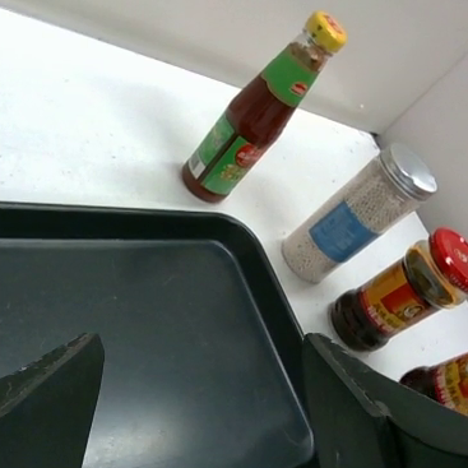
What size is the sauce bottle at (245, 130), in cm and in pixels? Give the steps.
Physical size ≈ 18.9 cm
Edges: (197, 195), (331, 16)
Apparent size = sqrt((331 - 197)^2 + (195 - 16)^2) = 224 px
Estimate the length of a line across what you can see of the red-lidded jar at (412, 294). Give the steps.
Physical size ≈ 5.5 cm
Edges: (393, 264), (427, 316)
Apparent size = sqrt((427 - 393)^2 + (316 - 264)^2) = 62 px
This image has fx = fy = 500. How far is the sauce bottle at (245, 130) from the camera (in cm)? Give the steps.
Depth = focal length * physical size / apparent size = 500 * 18.9 / 224 = 42.2 cm
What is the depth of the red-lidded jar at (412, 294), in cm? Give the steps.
Depth = focal length * physical size / apparent size = 500 * 5.5 / 62 = 44.4 cm
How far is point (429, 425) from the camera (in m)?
0.078
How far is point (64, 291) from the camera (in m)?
0.349
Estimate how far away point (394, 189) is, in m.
0.421
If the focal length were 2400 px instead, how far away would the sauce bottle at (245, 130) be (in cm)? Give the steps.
Depth = focal length * physical size / apparent size = 2400 * 18.9 / 224 = 202.5 cm
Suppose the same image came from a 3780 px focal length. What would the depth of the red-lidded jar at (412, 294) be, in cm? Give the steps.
Depth = focal length * physical size / apparent size = 3780 * 5.5 / 62 = 335.3 cm
